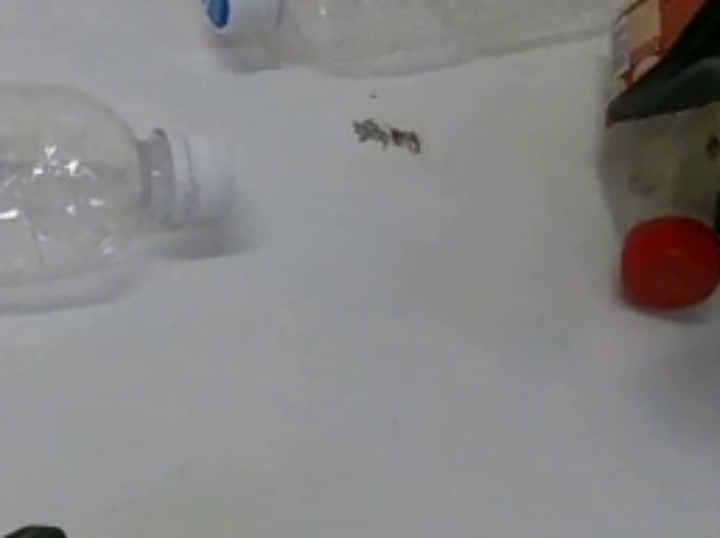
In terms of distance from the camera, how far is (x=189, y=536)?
1.149ft

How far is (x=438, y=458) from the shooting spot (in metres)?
0.394

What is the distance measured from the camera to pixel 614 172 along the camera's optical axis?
506mm

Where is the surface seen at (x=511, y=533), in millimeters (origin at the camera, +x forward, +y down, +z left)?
(383, 94, -54)

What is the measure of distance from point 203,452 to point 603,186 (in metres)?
0.230

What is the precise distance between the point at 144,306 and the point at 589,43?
10.80 inches

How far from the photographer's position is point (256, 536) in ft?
1.172

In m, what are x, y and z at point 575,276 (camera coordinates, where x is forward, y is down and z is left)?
(0.463, 0.004, -0.091)

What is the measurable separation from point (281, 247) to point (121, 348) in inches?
3.05

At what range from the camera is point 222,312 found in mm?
404

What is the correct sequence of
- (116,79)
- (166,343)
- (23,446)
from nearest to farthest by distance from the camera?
(23,446)
(166,343)
(116,79)

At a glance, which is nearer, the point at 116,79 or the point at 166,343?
the point at 166,343

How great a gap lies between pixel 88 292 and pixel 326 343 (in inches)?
3.39

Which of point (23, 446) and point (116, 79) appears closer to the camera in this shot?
point (23, 446)

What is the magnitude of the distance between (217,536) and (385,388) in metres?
0.087

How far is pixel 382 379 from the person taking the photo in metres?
0.406

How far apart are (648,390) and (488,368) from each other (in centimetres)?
7.0

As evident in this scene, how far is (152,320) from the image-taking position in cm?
39.4

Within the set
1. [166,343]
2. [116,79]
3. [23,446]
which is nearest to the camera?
[23,446]

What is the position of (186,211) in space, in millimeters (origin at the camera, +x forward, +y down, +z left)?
(389, -19, 59)

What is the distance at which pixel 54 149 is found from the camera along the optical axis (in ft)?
1.205

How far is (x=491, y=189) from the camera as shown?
478mm
